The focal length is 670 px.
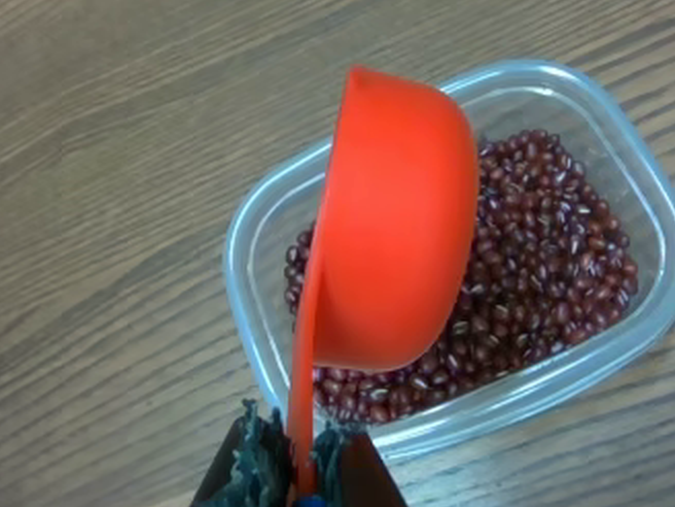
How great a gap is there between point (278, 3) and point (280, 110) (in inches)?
2.71

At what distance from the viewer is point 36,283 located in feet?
1.203

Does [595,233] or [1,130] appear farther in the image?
[1,130]

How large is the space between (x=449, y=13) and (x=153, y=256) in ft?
0.662

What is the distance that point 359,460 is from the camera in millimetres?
79

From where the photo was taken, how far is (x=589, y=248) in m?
0.257

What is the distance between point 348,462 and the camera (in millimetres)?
78

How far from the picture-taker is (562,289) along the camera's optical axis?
0.830ft

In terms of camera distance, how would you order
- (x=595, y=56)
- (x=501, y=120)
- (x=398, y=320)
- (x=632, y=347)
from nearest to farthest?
(x=398, y=320)
(x=632, y=347)
(x=501, y=120)
(x=595, y=56)

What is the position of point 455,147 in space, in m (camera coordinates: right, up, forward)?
(0.020, 0.018, 0.113)

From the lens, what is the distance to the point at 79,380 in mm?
346

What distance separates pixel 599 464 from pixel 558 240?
0.308ft

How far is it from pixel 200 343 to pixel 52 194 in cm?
13.3

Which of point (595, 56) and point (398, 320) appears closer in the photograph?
point (398, 320)

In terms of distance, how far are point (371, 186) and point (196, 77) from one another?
296 mm

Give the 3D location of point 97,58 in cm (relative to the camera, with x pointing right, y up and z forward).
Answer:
(-14.7, 11.9, 39.7)

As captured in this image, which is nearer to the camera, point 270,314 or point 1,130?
point 270,314

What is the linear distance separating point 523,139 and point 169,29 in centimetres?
22.7

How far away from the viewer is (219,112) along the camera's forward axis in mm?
365

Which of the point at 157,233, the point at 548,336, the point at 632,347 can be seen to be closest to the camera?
the point at 632,347

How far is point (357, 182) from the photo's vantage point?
0.346 feet

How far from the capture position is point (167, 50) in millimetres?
385

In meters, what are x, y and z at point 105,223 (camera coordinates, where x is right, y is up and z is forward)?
(-0.128, 0.017, 0.365)
